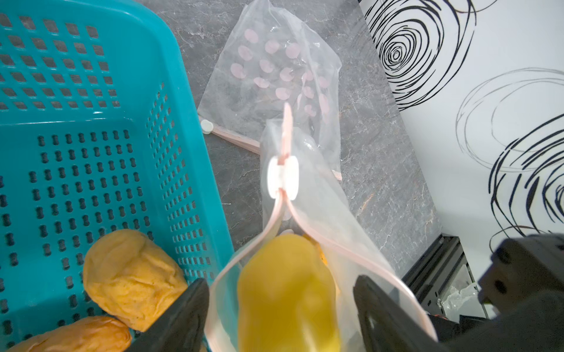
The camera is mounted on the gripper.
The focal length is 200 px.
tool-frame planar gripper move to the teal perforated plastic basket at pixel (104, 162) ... left: 17.6 centimeters / up: 1.1 centimeters
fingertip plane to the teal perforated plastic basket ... 12.1 centimeters
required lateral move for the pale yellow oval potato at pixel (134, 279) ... left
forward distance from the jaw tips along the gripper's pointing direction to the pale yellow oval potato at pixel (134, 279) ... 3.9 centimeters
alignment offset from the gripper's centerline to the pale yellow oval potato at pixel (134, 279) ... left: 11.1 centimeters / down: 4.5 centimeters
